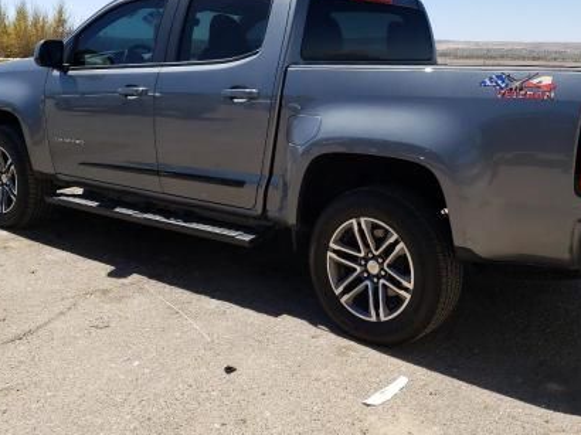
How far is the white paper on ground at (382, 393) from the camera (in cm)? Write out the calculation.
Edges: (365, 406), (408, 378)
True size ≈ 23.1 cm
Apparent size = √((408 − 365)² + (406 − 378)²) = 51 px
Focal length ≈ 690 px
Depth = focal length × true size / apparent size = 690 × 23.1 / 51 = 312.5 cm
